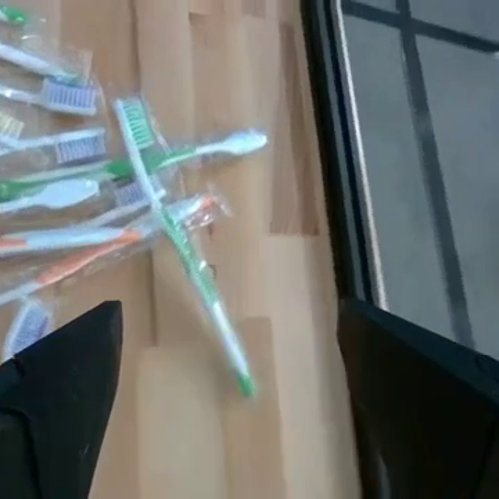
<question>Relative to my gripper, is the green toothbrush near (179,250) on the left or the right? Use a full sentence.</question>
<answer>Relative to my fingers, the green toothbrush near (179,250) is on my left.</answer>
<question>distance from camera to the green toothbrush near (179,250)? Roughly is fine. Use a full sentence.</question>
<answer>The green toothbrush near (179,250) appears at a camera distance of 10 inches.</answer>
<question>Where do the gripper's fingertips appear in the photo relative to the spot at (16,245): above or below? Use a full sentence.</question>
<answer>The gripper's fingertips appear below the spot at (16,245) in the photo.</answer>
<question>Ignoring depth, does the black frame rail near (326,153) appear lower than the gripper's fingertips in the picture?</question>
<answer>No.</answer>
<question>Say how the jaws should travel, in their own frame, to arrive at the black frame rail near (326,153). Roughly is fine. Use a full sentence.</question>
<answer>Measured from the fingertips in the gripper frame, the black frame rail near (326,153) lies 3 inches right, 0 inches up and 9 inches forward.</answer>
